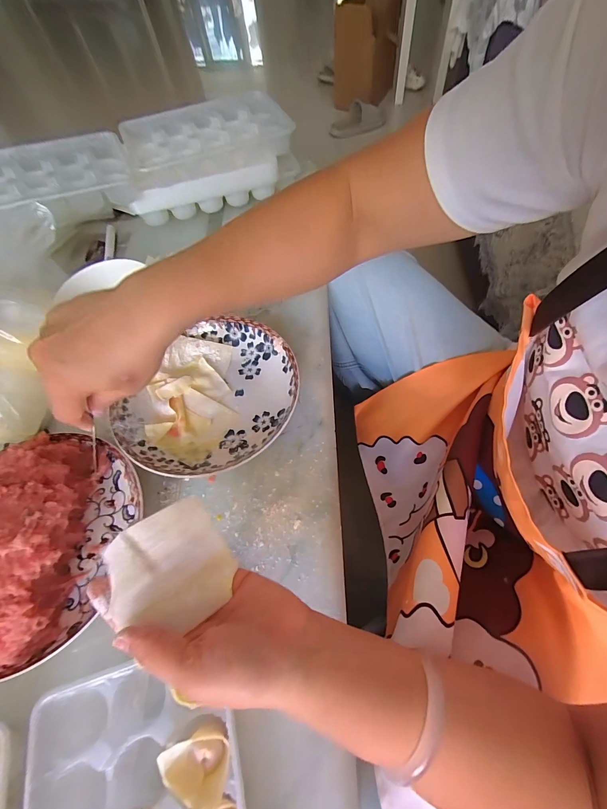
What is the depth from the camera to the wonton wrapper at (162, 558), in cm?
22.0
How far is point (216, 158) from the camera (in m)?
0.422
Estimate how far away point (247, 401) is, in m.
0.333
